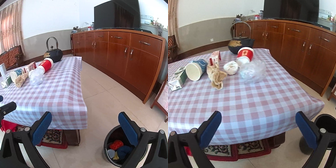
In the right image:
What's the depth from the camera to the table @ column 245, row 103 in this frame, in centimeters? Somewhere near 19.7 centimeters.
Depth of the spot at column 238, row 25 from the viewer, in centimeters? Around 188.2 centimeters.
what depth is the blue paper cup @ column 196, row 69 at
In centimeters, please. Roughly 25.5 centimeters.
